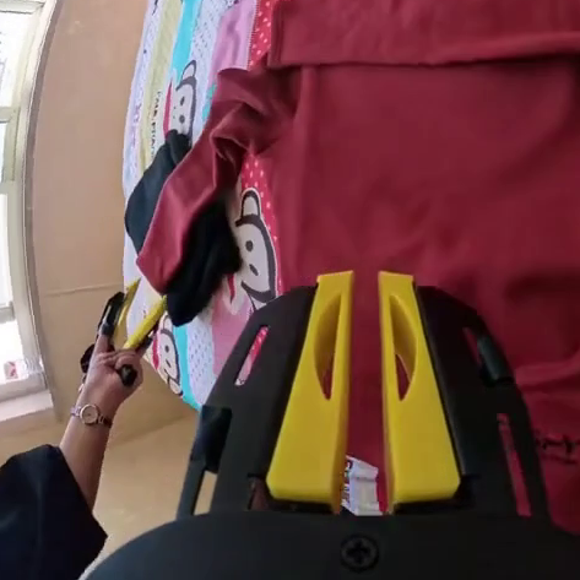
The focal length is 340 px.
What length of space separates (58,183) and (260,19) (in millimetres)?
1040

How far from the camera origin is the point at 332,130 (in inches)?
14.18

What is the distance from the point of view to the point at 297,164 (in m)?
0.398

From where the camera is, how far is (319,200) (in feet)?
1.257

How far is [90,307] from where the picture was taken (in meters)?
1.296

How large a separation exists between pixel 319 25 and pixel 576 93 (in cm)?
29.9

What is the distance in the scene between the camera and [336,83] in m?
0.346

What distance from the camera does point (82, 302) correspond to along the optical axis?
4.177 feet

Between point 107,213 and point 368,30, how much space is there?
4.091ft

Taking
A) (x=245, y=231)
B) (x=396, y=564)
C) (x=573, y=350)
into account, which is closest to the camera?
(x=396, y=564)

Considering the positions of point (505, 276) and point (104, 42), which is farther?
point (104, 42)

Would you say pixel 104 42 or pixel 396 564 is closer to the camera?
pixel 396 564

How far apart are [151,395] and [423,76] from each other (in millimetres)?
1679

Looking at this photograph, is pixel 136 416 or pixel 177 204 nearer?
pixel 177 204

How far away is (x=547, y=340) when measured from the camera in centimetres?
22.8

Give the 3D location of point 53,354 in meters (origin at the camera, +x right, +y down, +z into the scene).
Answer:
(-0.979, 0.256, 1.232)

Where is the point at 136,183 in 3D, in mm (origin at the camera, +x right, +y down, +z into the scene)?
(-398, -266, 819)

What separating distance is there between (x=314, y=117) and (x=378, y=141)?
0.309 ft

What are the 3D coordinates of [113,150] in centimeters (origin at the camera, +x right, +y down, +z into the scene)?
(-70.2, -52.8, 119.6)

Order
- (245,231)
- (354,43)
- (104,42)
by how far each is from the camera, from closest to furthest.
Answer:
(354,43), (245,231), (104,42)

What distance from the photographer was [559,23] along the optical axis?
17.1 centimetres

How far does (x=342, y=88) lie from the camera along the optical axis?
342 mm

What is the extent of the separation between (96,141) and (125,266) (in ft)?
1.834
